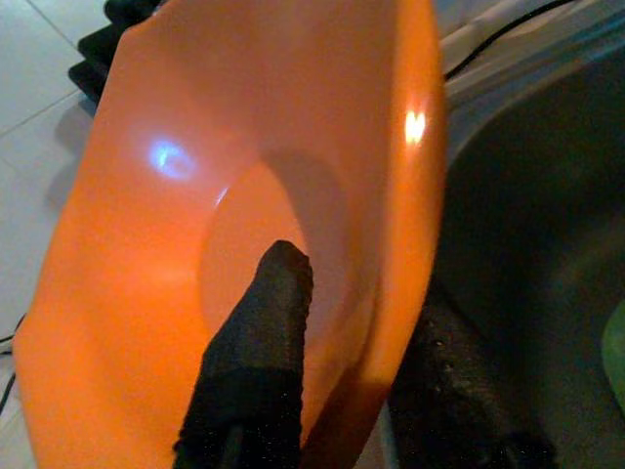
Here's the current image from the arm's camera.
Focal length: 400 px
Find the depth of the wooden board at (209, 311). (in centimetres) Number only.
not in this picture
Point to a bowl.
(245, 127)
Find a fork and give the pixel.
not visible
What's the camera's distance to the surface at (277, 201)? (in centimetres) Number only.
17.2
